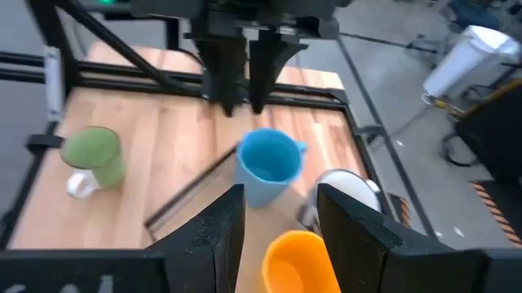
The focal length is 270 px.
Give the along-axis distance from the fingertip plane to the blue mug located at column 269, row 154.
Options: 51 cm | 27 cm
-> 27 cm
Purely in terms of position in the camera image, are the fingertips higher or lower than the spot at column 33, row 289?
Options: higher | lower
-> higher
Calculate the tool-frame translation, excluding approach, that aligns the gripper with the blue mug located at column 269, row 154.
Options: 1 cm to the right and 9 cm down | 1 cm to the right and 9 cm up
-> 1 cm to the right and 9 cm down
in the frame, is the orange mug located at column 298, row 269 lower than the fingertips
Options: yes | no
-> yes
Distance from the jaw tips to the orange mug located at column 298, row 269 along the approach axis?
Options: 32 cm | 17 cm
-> 17 cm
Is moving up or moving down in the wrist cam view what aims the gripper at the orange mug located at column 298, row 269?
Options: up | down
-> down
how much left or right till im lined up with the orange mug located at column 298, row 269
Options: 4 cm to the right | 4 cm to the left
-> 4 cm to the right
